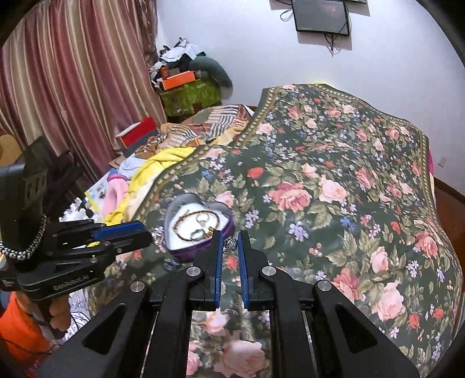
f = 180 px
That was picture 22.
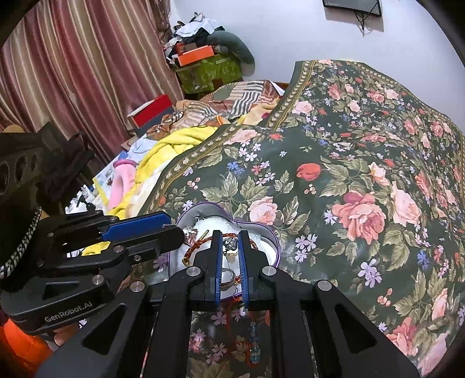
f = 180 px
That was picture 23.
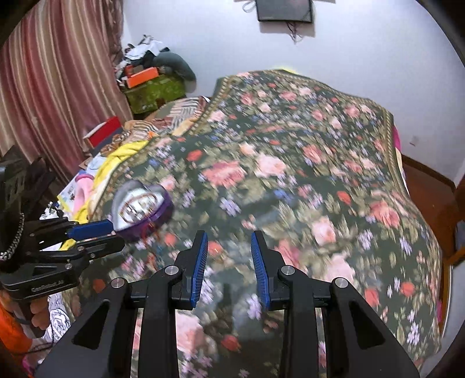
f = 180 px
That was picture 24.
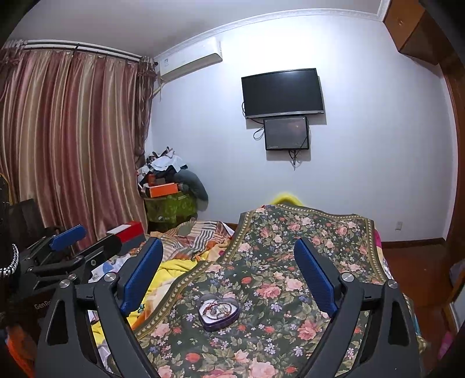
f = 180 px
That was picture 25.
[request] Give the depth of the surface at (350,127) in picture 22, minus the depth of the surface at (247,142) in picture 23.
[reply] 21.6 cm
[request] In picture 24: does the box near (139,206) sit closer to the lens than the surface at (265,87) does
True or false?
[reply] true
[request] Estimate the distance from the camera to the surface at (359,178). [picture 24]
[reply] 35.3 cm
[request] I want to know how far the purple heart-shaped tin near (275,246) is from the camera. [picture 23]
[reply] 13.7 cm
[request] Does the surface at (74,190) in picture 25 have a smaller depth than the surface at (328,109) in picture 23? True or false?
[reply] false
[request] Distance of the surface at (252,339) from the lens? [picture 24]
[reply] 13.5 cm
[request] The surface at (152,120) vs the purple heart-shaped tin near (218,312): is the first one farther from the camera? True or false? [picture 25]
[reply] true
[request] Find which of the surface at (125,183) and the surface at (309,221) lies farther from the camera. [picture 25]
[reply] the surface at (125,183)
